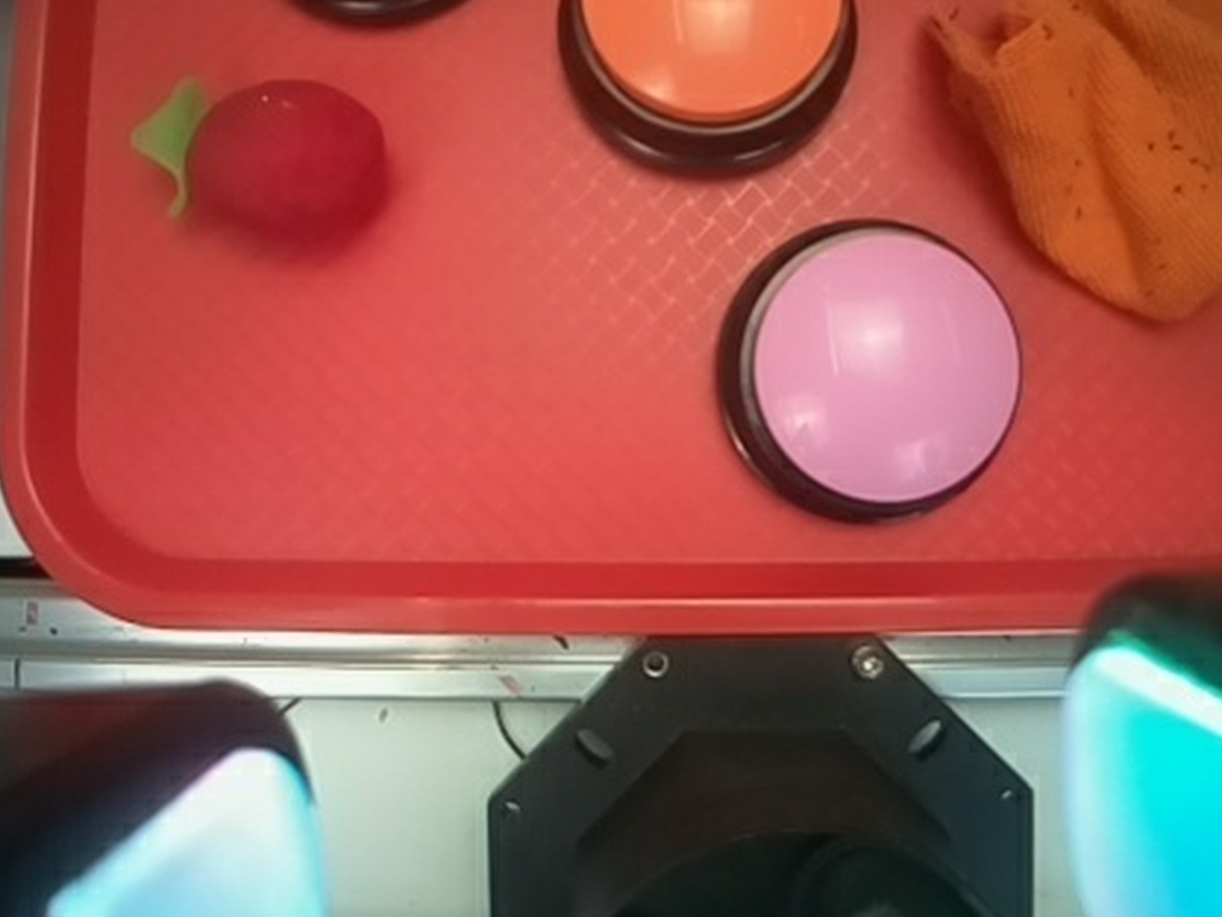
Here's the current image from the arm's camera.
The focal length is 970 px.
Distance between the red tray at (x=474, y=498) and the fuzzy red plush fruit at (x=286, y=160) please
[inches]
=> 4.1 in
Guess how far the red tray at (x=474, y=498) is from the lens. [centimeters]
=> 27.9 cm
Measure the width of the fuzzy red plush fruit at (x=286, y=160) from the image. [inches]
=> 1.5 in
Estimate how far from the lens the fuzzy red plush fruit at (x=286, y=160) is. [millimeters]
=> 244 mm
